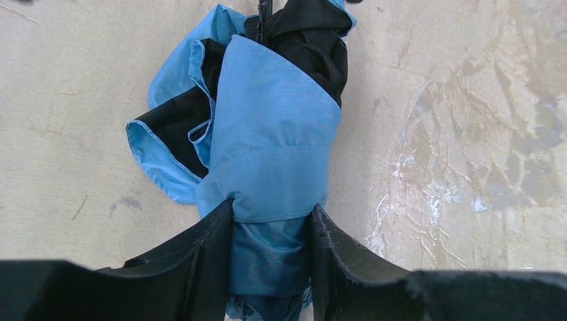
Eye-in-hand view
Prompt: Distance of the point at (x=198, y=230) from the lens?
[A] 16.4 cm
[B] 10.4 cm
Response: B

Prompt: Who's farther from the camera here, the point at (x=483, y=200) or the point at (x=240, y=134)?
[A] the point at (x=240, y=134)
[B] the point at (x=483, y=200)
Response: B

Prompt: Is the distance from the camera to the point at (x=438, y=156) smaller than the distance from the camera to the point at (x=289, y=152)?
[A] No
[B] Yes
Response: A

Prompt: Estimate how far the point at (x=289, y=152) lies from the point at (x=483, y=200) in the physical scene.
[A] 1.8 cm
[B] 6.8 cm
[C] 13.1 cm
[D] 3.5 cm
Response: C

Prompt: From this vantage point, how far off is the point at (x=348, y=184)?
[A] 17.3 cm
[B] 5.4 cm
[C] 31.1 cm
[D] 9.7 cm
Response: A

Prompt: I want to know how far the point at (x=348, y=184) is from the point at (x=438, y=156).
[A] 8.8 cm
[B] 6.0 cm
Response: B

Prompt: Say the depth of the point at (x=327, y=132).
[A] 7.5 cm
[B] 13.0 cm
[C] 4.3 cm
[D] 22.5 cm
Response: B

